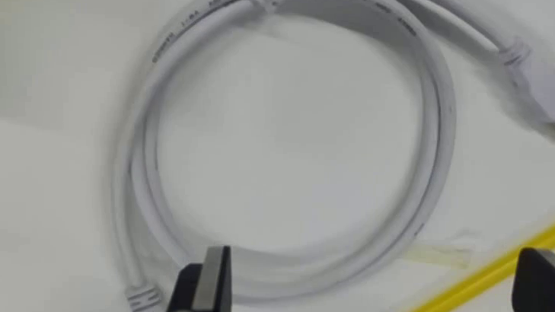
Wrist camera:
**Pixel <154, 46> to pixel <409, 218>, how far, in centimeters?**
11.5cm

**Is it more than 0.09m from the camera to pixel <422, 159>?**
Yes

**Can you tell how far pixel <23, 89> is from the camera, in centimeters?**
Close to 17.8cm.

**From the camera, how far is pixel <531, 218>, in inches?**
The camera is 8.5in from pixel <531, 218>.

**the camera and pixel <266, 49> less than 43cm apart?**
Yes

